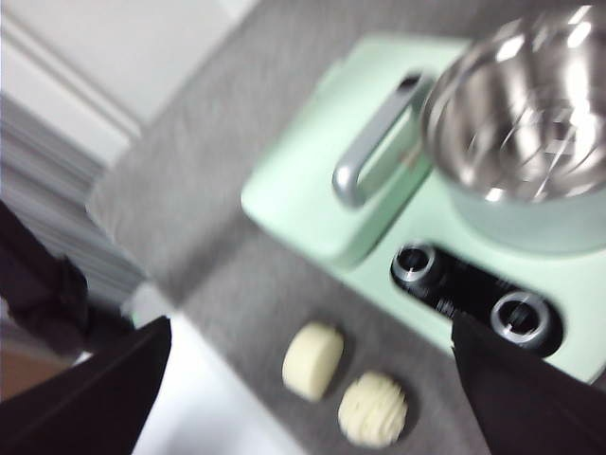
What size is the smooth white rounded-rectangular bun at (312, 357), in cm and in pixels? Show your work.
True span ≈ 6.5 cm
Edge pixels: (295, 391), (328, 326)
Span in pixels = sqrt((328 - 295)^2 + (391 - 326)^2) = 73 px
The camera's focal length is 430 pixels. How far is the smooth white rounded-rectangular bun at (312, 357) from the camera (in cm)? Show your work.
Depth = focal length * true span / span in pixels = 430 * 6.5 / 73 = 38.3 cm
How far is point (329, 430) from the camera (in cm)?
38.1
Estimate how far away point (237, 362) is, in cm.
46.2
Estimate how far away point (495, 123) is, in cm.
31.7
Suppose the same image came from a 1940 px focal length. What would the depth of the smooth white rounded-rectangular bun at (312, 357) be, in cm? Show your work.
Depth = focal length * true span / span in pixels = 1940 * 6.5 / 73 = 172.7 cm
